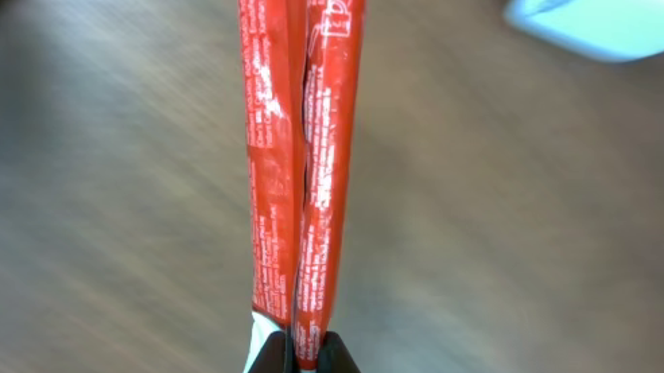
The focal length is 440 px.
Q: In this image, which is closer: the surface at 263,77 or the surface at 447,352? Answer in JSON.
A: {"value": "surface at 263,77"}
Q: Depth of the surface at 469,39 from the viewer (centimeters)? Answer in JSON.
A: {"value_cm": 23.5}
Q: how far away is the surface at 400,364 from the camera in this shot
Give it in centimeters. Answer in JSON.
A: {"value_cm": 22.9}
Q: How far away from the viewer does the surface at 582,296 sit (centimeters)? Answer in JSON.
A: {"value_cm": 25.6}
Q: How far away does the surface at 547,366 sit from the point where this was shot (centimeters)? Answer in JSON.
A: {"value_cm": 25.1}
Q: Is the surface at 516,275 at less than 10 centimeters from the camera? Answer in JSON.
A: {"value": false}
